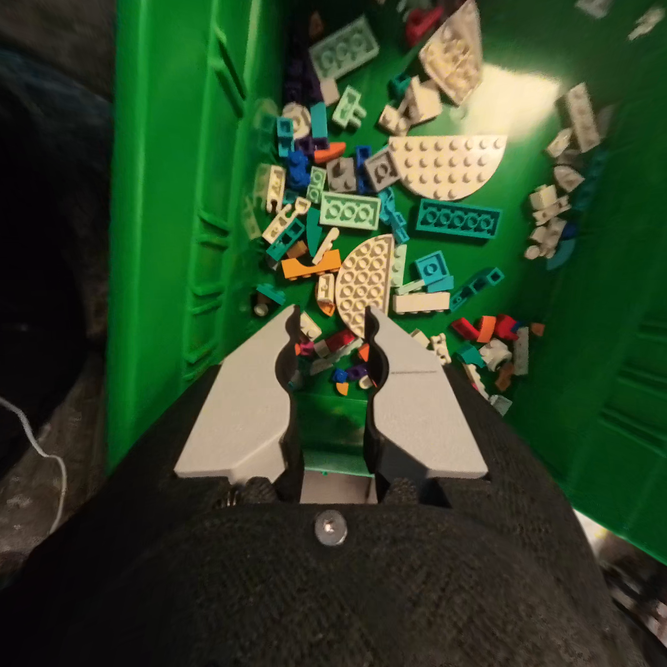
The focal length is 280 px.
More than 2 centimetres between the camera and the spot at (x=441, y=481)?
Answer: yes
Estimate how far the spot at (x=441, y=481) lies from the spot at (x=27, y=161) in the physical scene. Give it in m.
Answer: approx. 0.291 metres
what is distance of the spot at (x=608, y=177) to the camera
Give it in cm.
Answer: approx. 15.5 centimetres
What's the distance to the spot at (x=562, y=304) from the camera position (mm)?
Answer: approx. 172 millimetres
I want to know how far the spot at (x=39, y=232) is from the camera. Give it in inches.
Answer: approx. 7.2 inches
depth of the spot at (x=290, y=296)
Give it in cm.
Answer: approx. 16.6 centimetres
